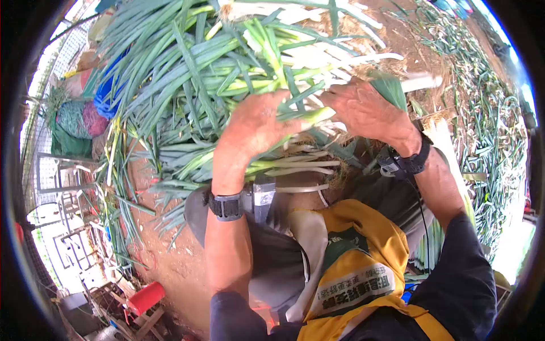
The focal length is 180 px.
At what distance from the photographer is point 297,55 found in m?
0.517

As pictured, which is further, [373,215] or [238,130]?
[373,215]

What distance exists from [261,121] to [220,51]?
0.373m

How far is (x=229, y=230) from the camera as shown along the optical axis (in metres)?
0.222

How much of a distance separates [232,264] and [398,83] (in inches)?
15.84

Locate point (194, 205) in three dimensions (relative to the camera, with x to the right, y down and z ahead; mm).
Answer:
(-134, 57, 265)

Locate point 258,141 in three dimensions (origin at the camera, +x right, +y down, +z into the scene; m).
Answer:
(-0.020, -0.035, 0.203)

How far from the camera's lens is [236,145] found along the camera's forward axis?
194mm

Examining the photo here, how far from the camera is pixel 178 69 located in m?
0.406

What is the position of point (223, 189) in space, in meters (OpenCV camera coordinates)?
(-0.063, 0.022, 0.204)

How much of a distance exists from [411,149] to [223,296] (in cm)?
35.4

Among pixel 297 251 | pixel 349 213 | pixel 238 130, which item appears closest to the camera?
pixel 238 130

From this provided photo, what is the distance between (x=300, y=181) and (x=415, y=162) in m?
0.542

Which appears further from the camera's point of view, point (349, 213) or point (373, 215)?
point (349, 213)

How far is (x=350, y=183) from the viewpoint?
2.177 feet

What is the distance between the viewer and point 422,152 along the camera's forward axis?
19.4cm

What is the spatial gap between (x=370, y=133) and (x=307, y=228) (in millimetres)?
260

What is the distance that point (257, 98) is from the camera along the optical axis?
231 mm

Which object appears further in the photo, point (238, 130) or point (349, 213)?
point (349, 213)

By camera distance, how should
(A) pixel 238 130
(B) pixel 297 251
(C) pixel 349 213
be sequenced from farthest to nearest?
(C) pixel 349 213 → (B) pixel 297 251 → (A) pixel 238 130

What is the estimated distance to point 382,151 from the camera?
0.863 feet

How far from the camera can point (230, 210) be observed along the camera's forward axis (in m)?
0.211

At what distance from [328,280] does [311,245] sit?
0.316 feet
